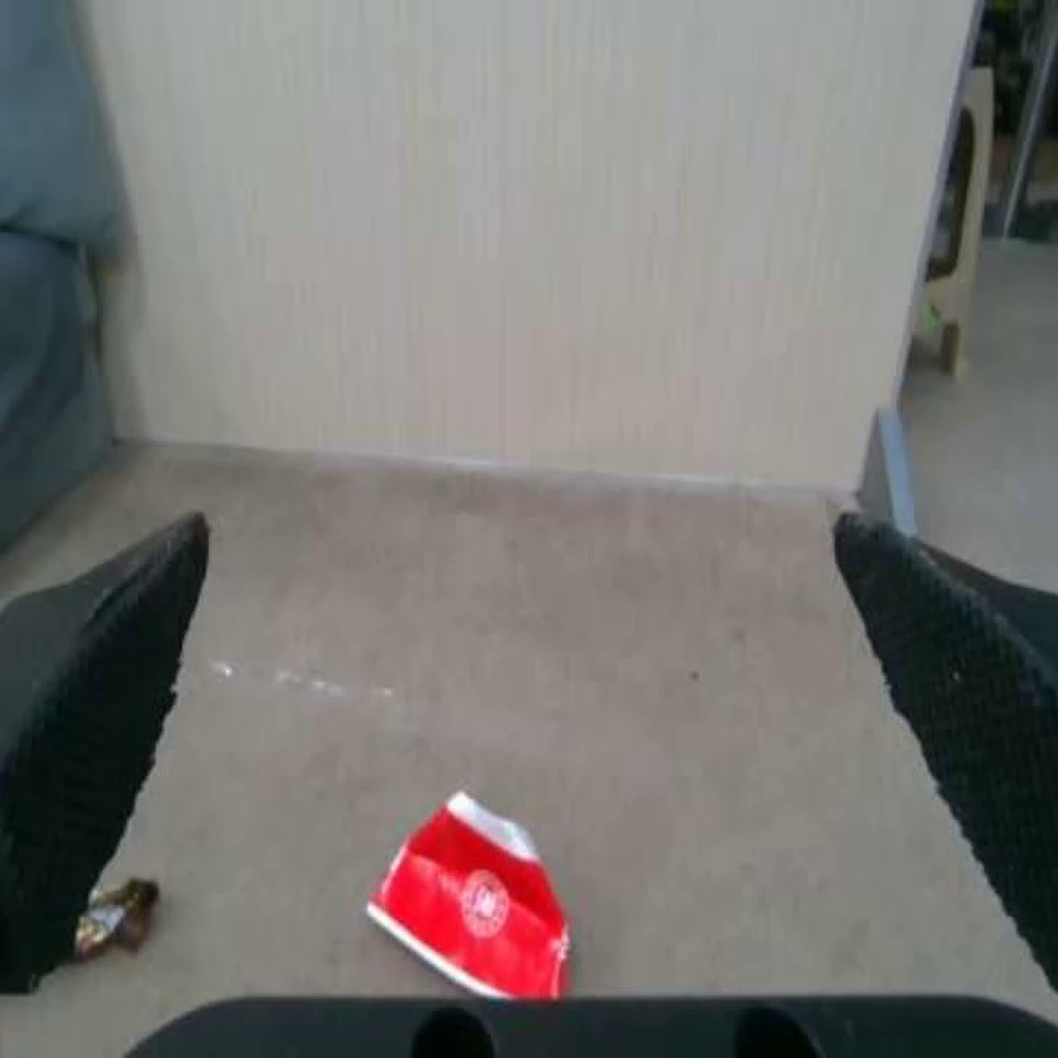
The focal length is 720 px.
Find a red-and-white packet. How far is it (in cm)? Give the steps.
Position in the image: (468, 898)
Edges: (402, 848), (566, 954)
Apparent size = √((566 - 402)² + (954 - 848)²) = 195 px
Actual size ≈ 14.5 cm
Distance from the camera = focal length × actual size / apparent size = 720 × 14.5 / 195 = 53.5 cm
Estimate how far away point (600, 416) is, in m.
1.080
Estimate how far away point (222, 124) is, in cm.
100.2
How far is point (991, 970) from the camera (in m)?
0.522
